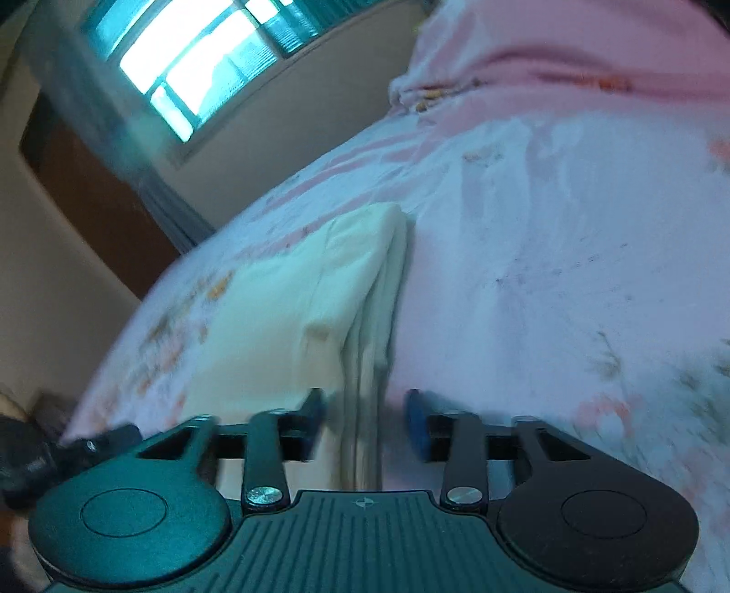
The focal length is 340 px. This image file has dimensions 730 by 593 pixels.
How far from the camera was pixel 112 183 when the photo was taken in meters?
1.58

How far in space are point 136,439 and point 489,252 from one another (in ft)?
0.88

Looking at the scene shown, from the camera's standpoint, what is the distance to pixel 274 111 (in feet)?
4.58

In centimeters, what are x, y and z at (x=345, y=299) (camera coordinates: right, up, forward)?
(-1.1, 0.8, 17.0)

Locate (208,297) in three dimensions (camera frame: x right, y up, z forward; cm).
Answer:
(-27.1, 3.0, 53.3)

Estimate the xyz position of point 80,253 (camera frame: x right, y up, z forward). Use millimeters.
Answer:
(-2260, 484, 1921)

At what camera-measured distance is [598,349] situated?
0.387 ft

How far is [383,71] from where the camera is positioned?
1233mm

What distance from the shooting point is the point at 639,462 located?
0.08 m

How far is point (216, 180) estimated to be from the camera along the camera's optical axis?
163.5 cm

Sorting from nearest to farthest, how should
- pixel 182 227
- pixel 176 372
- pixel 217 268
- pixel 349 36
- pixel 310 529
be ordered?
1. pixel 310 529
2. pixel 176 372
3. pixel 217 268
4. pixel 349 36
5. pixel 182 227

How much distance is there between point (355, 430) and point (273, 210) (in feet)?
2.15

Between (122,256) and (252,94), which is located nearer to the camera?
(252,94)

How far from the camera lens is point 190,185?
1.66 meters

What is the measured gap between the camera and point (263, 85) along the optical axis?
1319mm

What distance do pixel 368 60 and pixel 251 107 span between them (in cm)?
62.5

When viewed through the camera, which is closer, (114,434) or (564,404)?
(564,404)

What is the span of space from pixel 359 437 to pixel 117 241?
101.12 inches

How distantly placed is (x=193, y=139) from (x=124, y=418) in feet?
5.48

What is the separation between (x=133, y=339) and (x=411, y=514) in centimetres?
100.4

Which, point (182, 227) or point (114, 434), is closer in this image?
point (114, 434)

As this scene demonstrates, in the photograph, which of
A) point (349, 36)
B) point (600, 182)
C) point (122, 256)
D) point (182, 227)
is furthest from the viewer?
point (122, 256)

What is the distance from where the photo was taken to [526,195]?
0.21m
